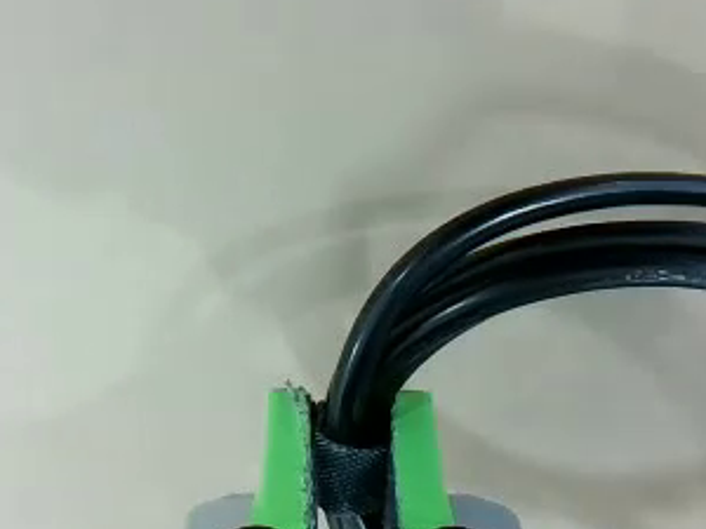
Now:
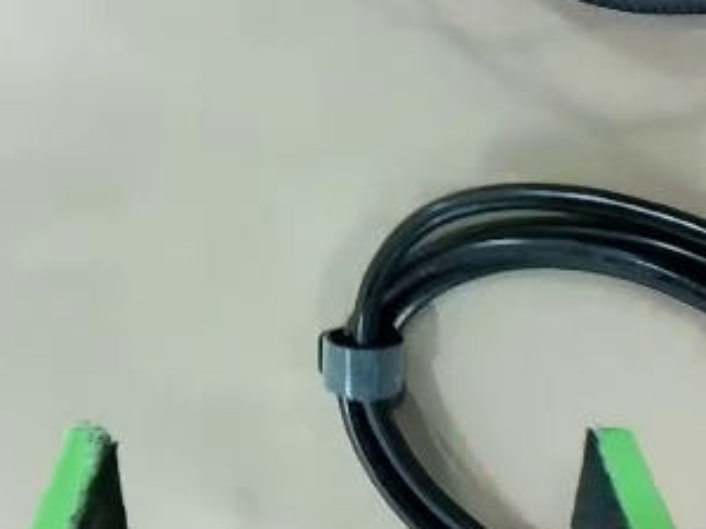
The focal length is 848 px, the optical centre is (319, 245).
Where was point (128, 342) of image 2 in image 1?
out of view
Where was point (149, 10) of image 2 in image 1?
out of view
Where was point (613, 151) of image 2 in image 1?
out of view
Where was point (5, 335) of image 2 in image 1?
out of view
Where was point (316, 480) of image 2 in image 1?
out of view
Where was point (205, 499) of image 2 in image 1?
out of view
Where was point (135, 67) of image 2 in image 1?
out of view
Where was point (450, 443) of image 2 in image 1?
out of view
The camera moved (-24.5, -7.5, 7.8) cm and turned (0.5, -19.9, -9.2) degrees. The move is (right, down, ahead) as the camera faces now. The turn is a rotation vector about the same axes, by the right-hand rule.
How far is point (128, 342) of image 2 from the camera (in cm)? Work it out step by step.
Same point in image 1: out of view, so can't triangulate
Estimated depth ≈ 25.1 cm
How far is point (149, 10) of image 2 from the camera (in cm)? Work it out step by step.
Same point in image 1: out of view, so can't triangulate
Estimated depth ≈ 22.0 cm
